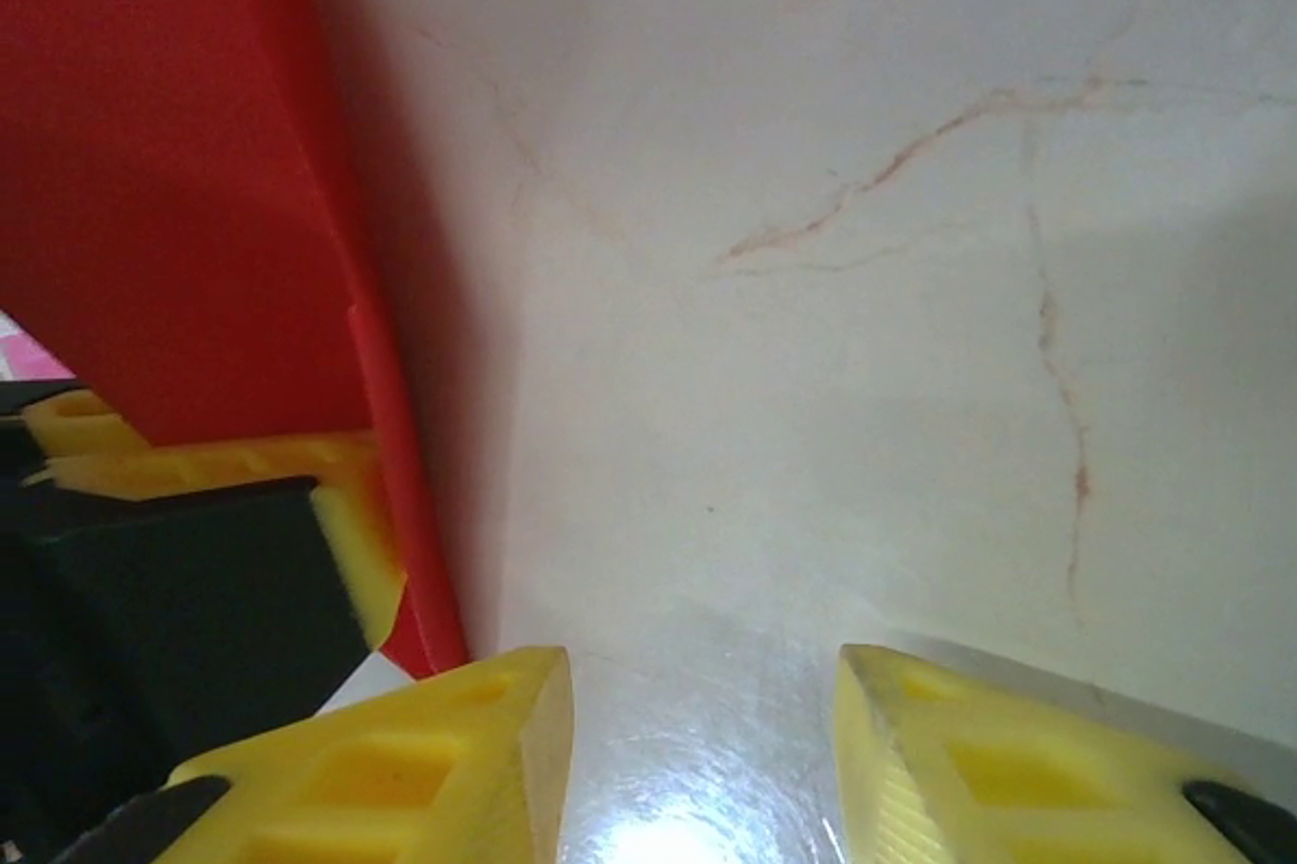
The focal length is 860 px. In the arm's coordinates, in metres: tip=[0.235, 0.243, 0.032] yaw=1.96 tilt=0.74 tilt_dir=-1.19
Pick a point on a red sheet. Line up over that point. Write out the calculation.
Red sheet: pixel (153, 122)
Going straight down, the gripper lands at: (819, 592)
Gap right in the image ≈ -0.108 m
Gap up in the image ≈ 0.050 m
Image right, in the arm's axes = (cos(yaw), sin(yaw)) = (cos(1.96), sin(1.96)) = (-0.379, 0.925)
Image up, in the arm's axes = (-sin(yaw), cos(yaw)) = (-0.925, -0.379)
Move = gap right · image right + gap up · image up = -0.108 · (-0.379, 0.925) + 0.050 · (-0.925, -0.379) = (-0.005, -0.119) m
New position = tip + move = (0.235, 0.243) + (-0.005, -0.119) = (0.230, 0.124) m
Distance to move = √((-0.005)² + (-0.119)²) = 0.119 m
Lined up already (within 0.02 m)? 0.119 ≥ 0.02, so no
